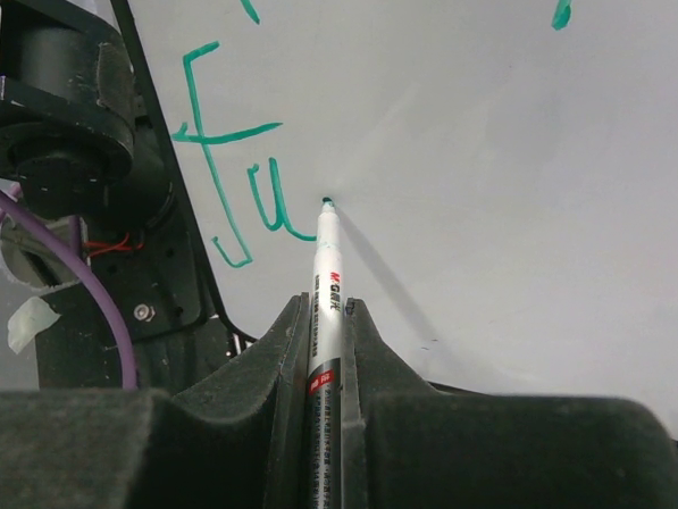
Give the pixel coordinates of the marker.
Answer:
(325,319)

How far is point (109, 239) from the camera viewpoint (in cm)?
32.4

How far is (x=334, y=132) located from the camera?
165 mm

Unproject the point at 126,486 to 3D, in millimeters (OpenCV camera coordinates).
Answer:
(-15, 16, 34)

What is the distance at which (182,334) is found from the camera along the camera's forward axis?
1.036 feet

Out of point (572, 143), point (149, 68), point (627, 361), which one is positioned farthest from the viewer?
point (627, 361)

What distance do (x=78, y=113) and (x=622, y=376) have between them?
0.269 meters

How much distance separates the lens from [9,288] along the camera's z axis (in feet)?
1.107

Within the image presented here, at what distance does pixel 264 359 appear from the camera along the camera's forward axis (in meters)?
0.096

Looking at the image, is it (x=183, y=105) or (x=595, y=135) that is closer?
(x=595, y=135)

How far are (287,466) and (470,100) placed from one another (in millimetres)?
111

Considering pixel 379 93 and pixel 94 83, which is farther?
pixel 94 83

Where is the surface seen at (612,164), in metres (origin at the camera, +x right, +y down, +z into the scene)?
(0.083, -0.027, 0.146)

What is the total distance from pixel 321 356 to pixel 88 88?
179mm

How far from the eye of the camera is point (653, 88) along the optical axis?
126 mm

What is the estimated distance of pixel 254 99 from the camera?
16.4 centimetres

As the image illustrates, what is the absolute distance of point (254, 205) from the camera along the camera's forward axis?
203 mm

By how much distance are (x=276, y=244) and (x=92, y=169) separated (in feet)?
0.309
